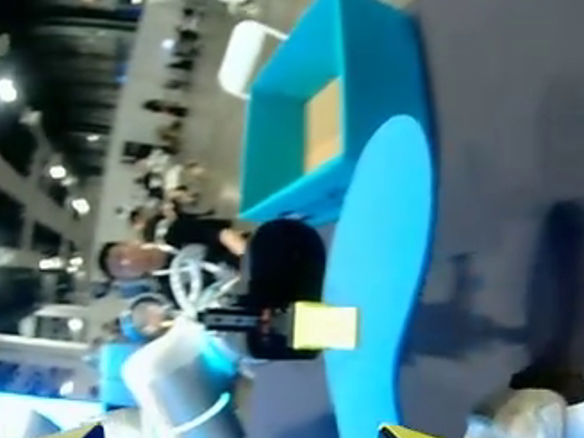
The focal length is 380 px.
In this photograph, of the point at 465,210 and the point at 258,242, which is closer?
the point at 258,242

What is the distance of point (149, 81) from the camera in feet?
22.598

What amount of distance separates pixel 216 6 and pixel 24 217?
567.2 centimetres

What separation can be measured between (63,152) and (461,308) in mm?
8117

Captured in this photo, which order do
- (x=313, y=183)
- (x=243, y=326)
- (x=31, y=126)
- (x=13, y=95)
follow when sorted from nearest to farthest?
1. (x=243, y=326)
2. (x=313, y=183)
3. (x=13, y=95)
4. (x=31, y=126)

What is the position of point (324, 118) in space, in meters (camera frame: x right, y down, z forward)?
(0.068, -0.206, 0.753)

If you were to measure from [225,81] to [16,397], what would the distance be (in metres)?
1.969

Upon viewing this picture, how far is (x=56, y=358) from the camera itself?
526.6 cm

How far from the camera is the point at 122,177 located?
22.625 ft

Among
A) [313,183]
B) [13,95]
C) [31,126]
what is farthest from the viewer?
[31,126]

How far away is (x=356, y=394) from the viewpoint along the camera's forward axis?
7.20 inches

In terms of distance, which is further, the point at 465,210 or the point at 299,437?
the point at 299,437

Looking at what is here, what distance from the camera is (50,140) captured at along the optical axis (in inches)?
257.14

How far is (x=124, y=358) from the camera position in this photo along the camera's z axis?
2778 millimetres

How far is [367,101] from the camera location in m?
0.429

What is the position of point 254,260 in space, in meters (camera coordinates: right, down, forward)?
(-0.030, 0.032, 0.295)

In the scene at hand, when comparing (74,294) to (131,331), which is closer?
(131,331)

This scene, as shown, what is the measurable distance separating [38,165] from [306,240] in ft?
26.520

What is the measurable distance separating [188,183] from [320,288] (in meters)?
5.704

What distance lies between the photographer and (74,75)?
21.208 ft

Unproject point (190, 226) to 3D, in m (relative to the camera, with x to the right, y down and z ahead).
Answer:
(-0.525, 0.030, 1.907)

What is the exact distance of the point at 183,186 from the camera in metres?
5.682

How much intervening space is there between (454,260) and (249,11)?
17.549 feet
